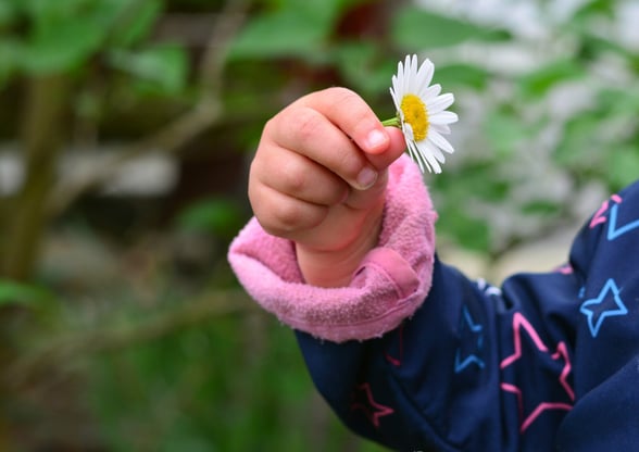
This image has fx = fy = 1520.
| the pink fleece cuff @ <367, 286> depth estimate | 66 centimetres |
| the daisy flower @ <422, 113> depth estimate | 55 centimetres |
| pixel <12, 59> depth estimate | 99 centimetres |
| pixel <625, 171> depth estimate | 81 centimetres |
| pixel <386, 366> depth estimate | 70 centimetres |
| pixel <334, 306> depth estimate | 67 centimetres |
